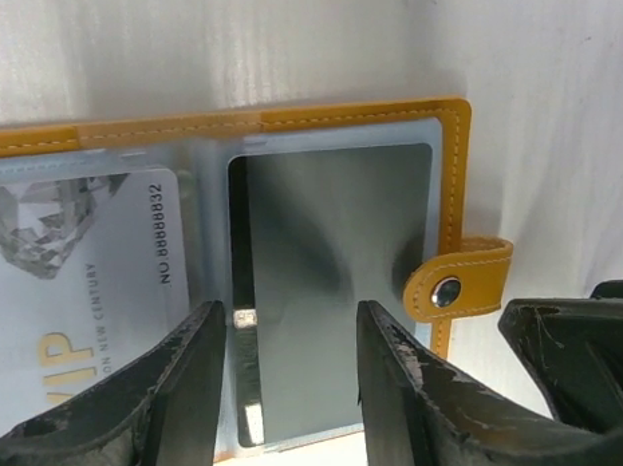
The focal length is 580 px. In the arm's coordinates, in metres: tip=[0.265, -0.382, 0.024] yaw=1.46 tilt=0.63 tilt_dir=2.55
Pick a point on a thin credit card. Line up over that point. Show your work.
Thin credit card: pixel (48, 259)
Going straight down, the gripper lands at: (284, 306)
Error right in the picture ≈ -0.055 m
Error up in the picture ≈ 0.018 m
Picture right, in the arm's axes = (cos(yaw), sin(yaw)) = (cos(1.46), sin(1.46)) = (0.111, 0.994)
Picture up, in the arm's axes = (-sin(yaw), cos(yaw)) = (-0.994, 0.111)
Move = error right × picture right + error up × picture up = -0.055 × (0.111, 0.994) + 0.018 × (-0.994, 0.111) = (-0.024, -0.053) m
Target = tip + move = (0.265, -0.382) + (-0.024, -0.053) = (0.241, -0.435) m
Length of the move = √((-0.024)² + (-0.053)²) = 0.058 m
Lined up already (within 0.02 m)? 0.058 ≥ 0.02, so no
